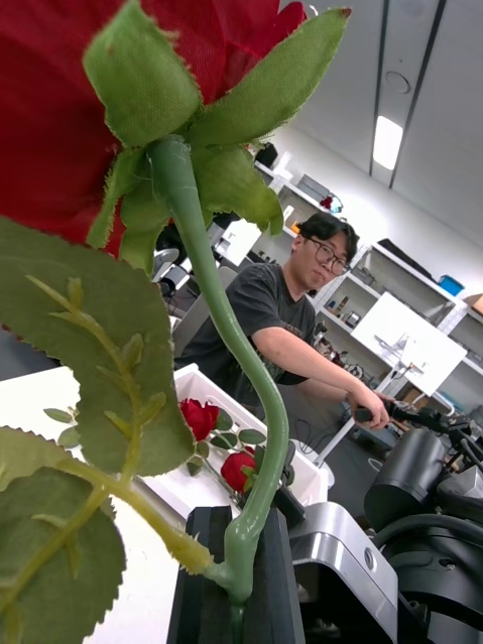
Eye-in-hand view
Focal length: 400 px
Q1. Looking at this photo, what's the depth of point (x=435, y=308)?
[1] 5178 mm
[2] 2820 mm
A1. 1

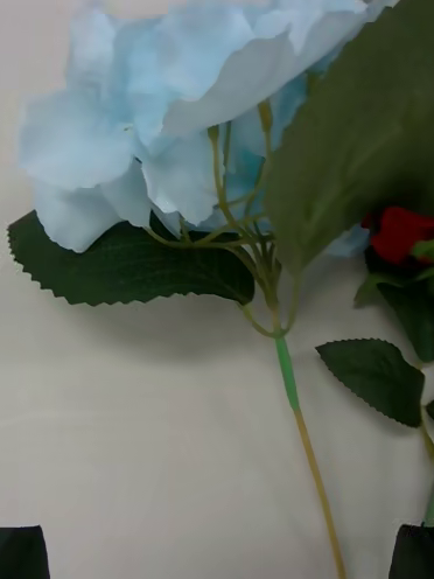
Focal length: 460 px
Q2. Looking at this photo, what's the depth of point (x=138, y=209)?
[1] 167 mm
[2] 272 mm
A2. 1

